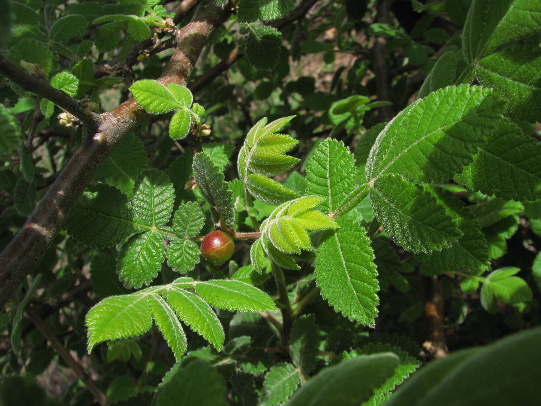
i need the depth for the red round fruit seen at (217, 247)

5.4 inches

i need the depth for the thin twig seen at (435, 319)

8.5 inches

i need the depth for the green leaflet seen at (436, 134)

4.6 inches

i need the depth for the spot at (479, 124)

4.4 inches

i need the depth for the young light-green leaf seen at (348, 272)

4.9 inches

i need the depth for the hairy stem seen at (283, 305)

6.2 inches

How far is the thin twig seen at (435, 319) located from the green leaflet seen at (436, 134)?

4.8 inches

